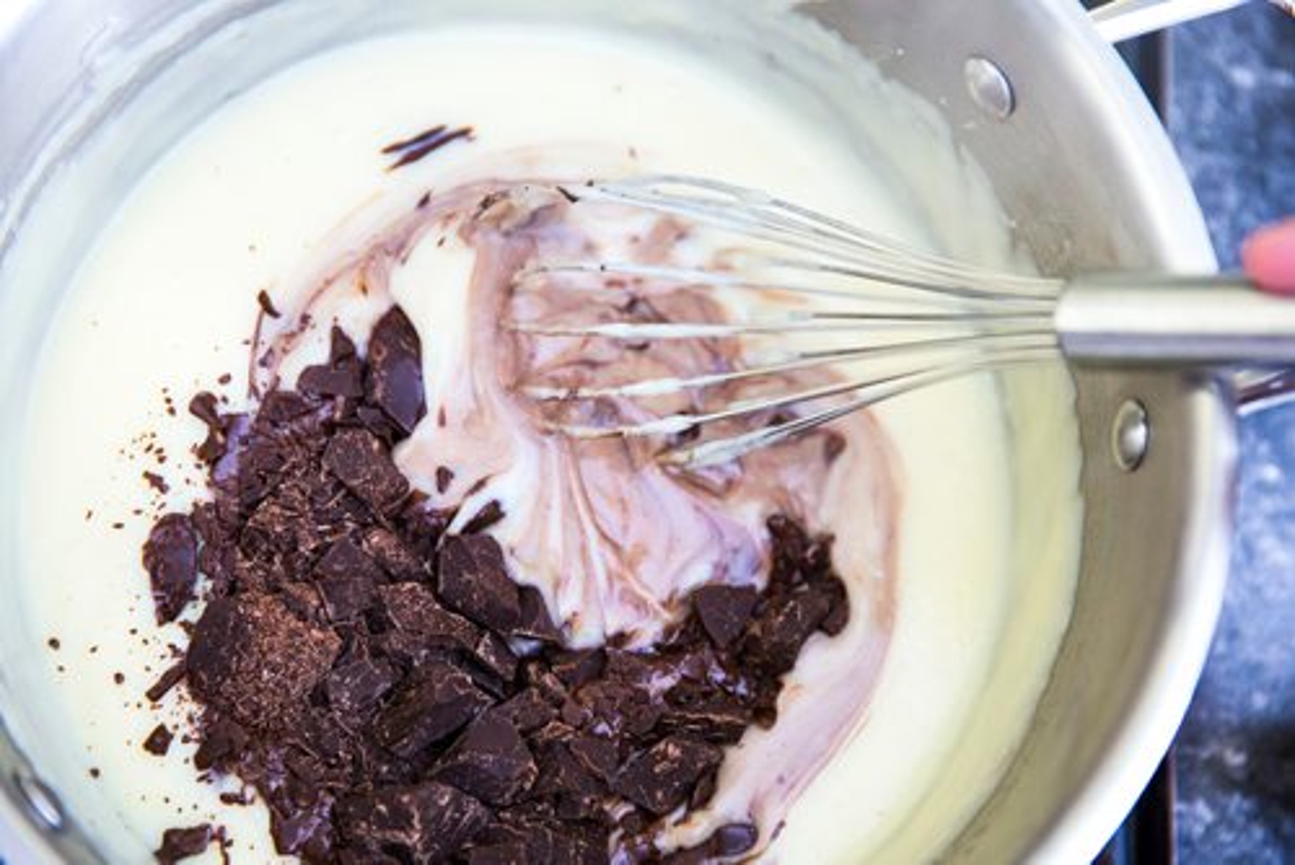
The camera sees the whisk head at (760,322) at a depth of 18 in.
